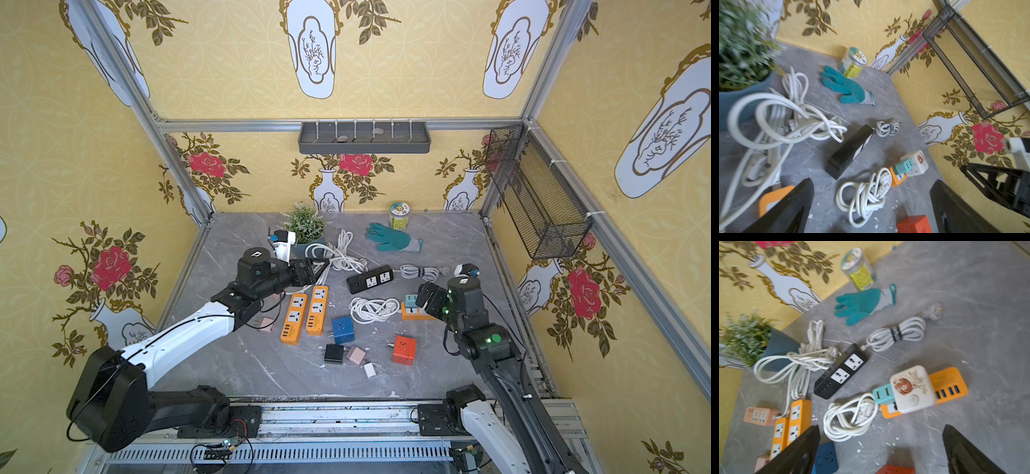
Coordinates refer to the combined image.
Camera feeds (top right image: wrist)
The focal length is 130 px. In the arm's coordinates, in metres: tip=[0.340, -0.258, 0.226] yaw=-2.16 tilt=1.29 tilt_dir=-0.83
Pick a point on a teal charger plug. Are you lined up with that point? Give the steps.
Teal charger plug: pixel (904, 166)
Spot straight below the gripper: (790, 216)
Error right in the picture ≈ 0.234 m
Error up in the picture ≈ 0.113 m
Picture right, in the arm's axes = (cos(yaw), sin(yaw)) = (cos(-2.16), sin(-2.16)) = (-0.556, -0.831)
Picture up, in the arm's axes = (-sin(yaw), cos(yaw)) = (0.831, -0.556)
Move = error right · picture right + error up · picture up = 0.234 · (-0.556, -0.831) + 0.113 · (0.831, -0.556) = (-0.036, -0.257) m
New position = tip + move = (0.340, -0.258) + (-0.036, -0.257) = (0.304, -0.515) m
Length of the move = √((-0.036)² + (-0.257)²) = 0.260 m
Lined up (within 0.02 m)? 0.260 ≥ 0.02, so no
